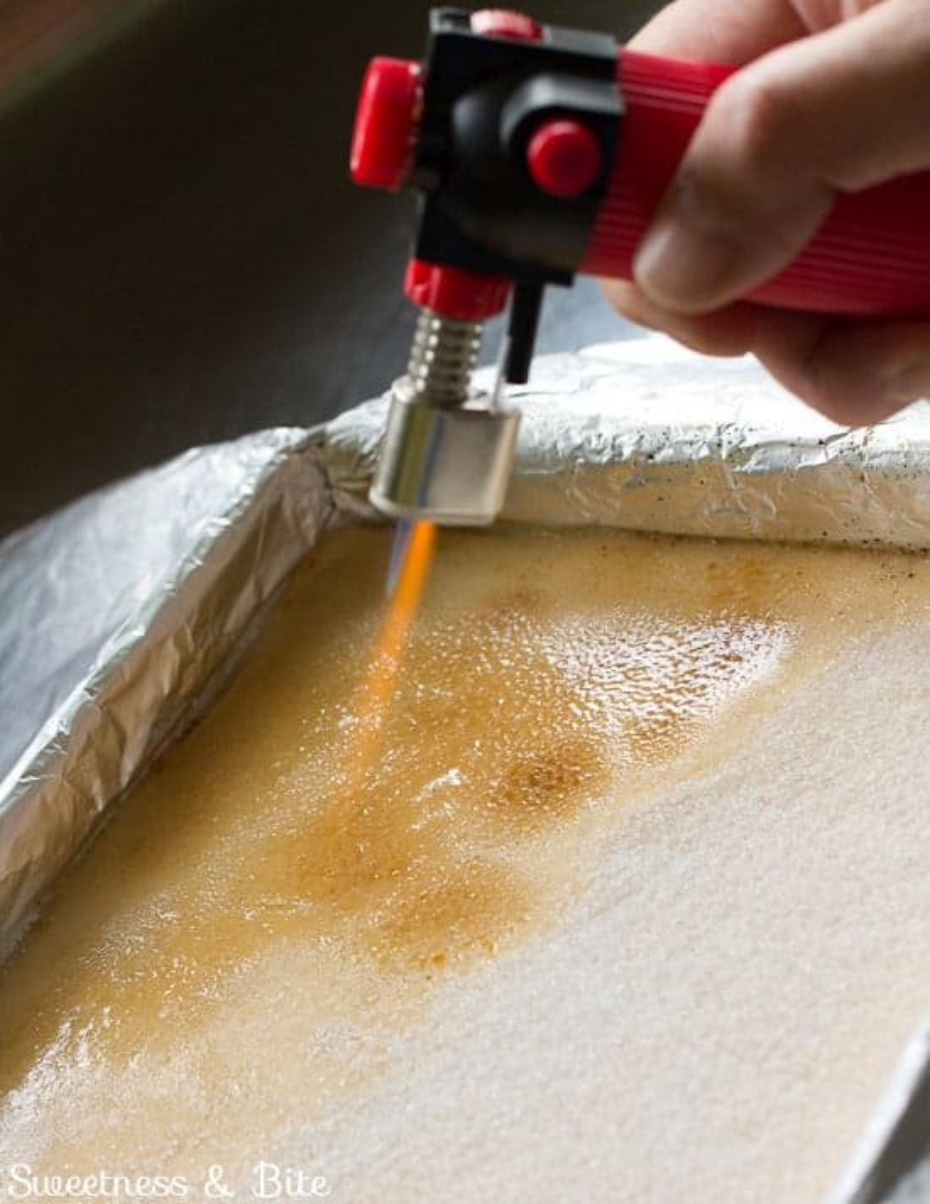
(1) Does the metal torch nozzle fit in 3.3 cm of space side to side? Yes or no?
Solution: Yes.
(2) If I'm looking through this camera, how far away is the metal torch nozzle? No need to be exact.
Solution: ~37 cm.
(3) Give me the longest visible dimension of the red button on torch at pixel (386, 124). No need to be exact.
Solution: ~2 cm.
(4) I'd like the real length of the metal torch nozzle, please. No need to be exact.
Solution: ~4 cm.
